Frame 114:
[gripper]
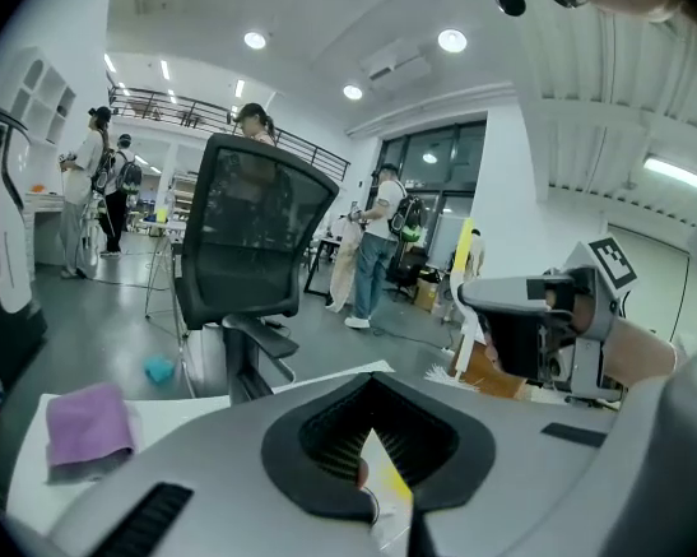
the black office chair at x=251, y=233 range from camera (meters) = 0.62
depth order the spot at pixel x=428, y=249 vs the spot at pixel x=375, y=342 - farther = spot at pixel x=428, y=249
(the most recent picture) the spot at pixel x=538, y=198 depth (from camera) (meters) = 2.15
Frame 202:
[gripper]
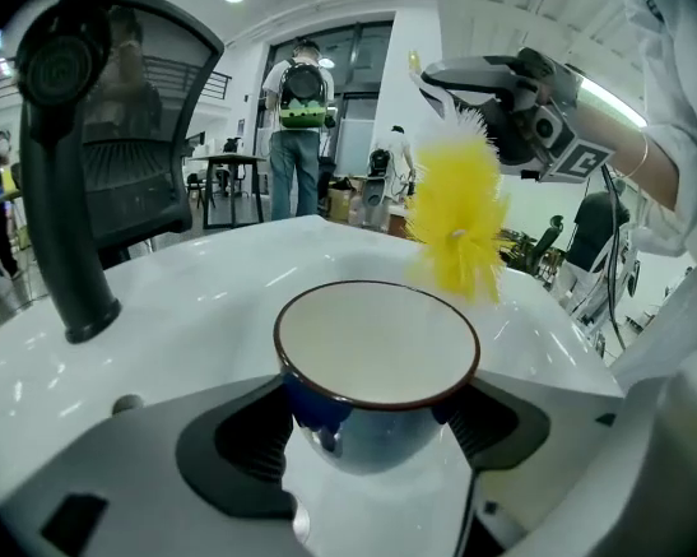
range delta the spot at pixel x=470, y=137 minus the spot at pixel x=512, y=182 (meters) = -2.30
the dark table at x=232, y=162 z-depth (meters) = 1.56
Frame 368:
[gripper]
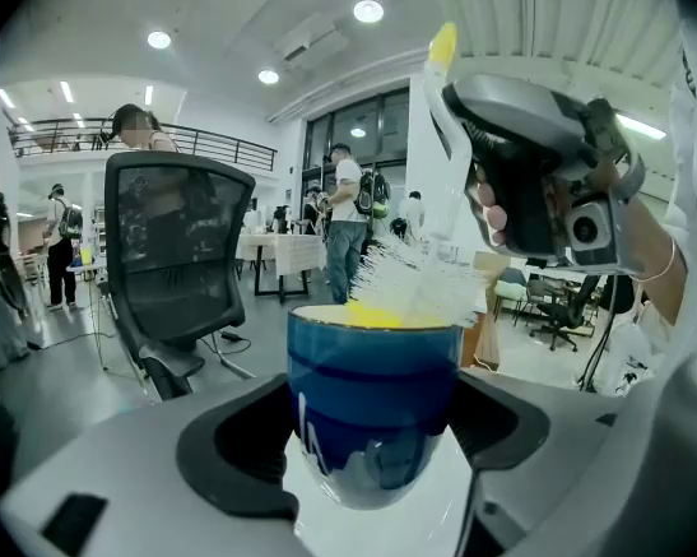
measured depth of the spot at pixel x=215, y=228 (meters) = 0.61
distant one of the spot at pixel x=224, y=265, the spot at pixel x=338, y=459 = spot at pixel x=224, y=265
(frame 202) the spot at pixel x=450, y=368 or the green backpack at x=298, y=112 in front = spot at pixel x=450, y=368
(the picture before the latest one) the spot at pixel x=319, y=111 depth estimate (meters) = 1.03
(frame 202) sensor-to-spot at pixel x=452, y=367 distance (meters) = 0.08
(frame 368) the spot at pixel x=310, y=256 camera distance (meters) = 2.18
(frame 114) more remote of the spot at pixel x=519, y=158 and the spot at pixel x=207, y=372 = spot at pixel x=519, y=158
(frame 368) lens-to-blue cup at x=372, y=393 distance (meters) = 0.06
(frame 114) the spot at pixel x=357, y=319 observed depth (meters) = 1.76
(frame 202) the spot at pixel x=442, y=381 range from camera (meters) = 0.07
